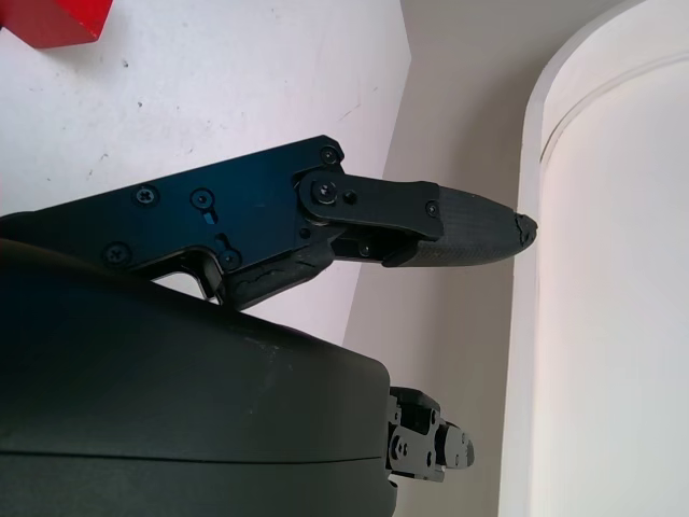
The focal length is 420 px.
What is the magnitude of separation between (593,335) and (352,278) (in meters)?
0.411

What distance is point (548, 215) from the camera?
80.8cm

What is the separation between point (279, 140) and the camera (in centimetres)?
46.6

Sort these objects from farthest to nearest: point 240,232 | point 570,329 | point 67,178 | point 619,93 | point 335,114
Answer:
point 619,93 → point 570,329 → point 335,114 → point 67,178 → point 240,232

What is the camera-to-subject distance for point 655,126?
2.600 feet

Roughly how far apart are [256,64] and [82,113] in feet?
0.667

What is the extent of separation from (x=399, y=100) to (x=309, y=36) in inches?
16.80

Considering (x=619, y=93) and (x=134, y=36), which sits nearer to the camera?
(x=134, y=36)

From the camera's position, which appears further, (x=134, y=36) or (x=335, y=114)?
(x=335, y=114)

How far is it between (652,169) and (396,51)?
532 millimetres

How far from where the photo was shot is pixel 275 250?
85mm

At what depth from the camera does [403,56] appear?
898 mm

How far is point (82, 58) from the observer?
9.85 inches

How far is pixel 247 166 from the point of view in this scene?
8.6 centimetres

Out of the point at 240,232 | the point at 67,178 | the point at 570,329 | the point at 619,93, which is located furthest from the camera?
the point at 619,93

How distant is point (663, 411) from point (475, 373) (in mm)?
269

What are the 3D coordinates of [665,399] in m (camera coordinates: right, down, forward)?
(0.461, 0.206, 0.619)

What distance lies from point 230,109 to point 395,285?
472 mm

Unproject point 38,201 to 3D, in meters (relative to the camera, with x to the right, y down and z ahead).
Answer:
(-0.176, -0.032, 0.234)

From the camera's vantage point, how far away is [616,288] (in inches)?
27.80

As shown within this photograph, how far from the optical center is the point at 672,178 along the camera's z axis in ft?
2.407

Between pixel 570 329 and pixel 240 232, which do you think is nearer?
pixel 240 232

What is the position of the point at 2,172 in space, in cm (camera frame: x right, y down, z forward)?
(-18.1, -4.5, 21.7)
